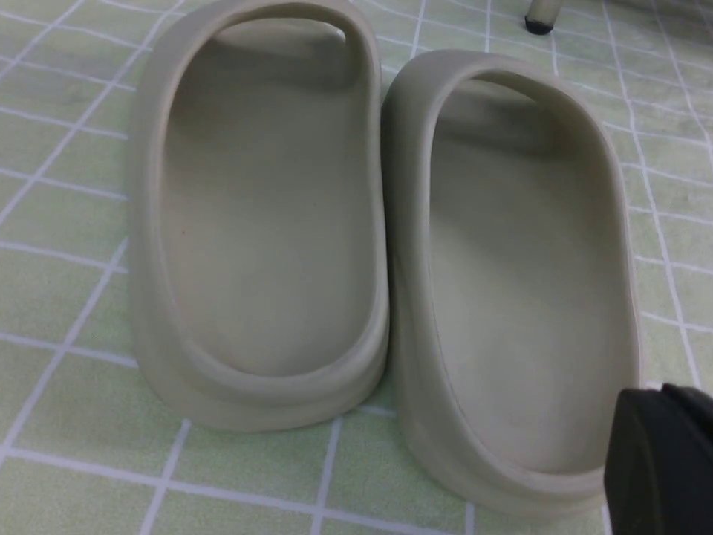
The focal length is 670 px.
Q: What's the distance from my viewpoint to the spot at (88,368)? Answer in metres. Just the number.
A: 0.231
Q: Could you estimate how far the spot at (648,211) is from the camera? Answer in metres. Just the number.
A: 0.348
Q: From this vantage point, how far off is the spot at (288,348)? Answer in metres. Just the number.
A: 0.225
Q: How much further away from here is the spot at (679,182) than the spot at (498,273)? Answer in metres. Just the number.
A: 0.106
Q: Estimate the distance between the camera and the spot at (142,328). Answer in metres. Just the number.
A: 0.229
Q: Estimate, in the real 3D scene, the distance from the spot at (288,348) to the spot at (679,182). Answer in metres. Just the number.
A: 0.266
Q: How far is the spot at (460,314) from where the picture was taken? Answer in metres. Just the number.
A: 0.247
